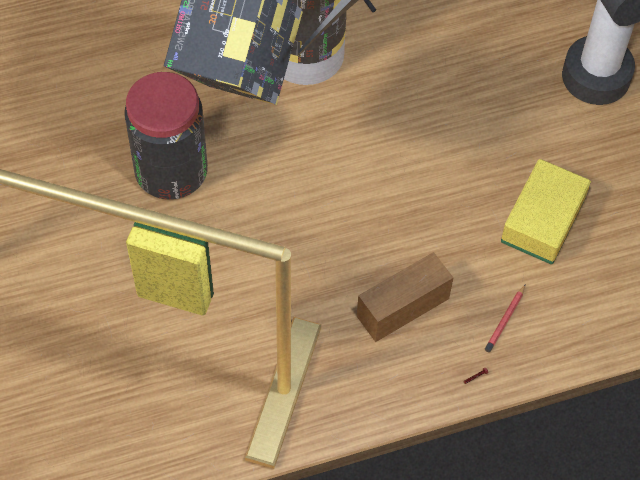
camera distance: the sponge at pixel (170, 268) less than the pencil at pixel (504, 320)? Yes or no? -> Yes.
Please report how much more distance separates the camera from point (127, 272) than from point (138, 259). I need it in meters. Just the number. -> 0.28
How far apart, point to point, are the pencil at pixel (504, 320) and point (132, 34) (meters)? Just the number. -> 0.54
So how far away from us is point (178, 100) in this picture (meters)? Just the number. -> 1.50
